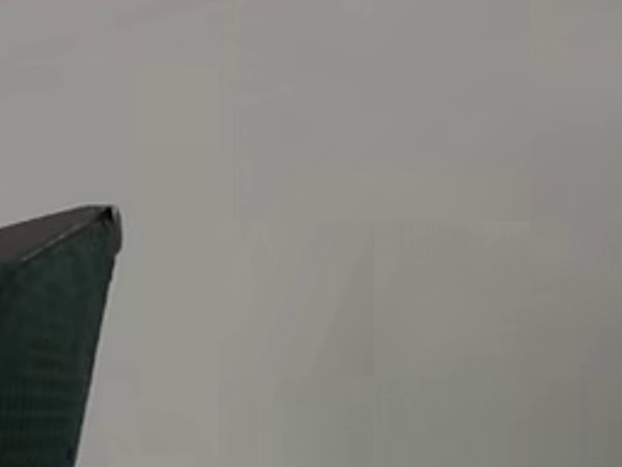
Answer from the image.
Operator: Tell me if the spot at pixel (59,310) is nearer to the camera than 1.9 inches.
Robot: nope
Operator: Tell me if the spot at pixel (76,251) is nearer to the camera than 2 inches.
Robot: nope
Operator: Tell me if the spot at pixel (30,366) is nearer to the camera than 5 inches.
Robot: yep
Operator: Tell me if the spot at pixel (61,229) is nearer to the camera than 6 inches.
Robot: yep
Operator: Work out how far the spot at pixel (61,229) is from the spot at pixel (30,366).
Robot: 0.6 inches
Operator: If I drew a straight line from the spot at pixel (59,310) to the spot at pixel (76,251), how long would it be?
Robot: 0.3 inches
